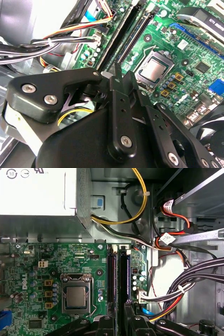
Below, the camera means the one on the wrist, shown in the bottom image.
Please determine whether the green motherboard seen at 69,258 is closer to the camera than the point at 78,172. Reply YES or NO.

NO

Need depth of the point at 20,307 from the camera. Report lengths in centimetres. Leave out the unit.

22.5

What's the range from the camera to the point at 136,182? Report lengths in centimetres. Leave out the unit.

24.6

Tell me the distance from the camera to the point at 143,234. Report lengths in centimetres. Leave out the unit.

25.0

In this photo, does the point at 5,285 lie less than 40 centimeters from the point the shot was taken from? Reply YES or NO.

YES

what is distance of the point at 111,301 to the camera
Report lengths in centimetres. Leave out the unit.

23.2

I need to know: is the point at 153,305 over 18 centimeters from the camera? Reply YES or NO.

YES

